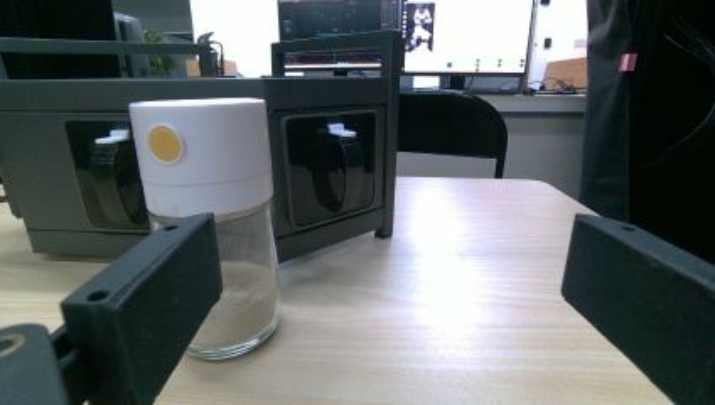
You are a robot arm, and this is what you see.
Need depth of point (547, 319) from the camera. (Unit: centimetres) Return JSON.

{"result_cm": 20.2}

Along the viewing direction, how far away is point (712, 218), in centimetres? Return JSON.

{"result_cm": 115.5}

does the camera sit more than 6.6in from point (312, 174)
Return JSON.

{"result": true}

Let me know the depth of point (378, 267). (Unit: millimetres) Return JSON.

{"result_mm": 265}

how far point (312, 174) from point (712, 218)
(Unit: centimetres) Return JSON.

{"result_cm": 147.5}

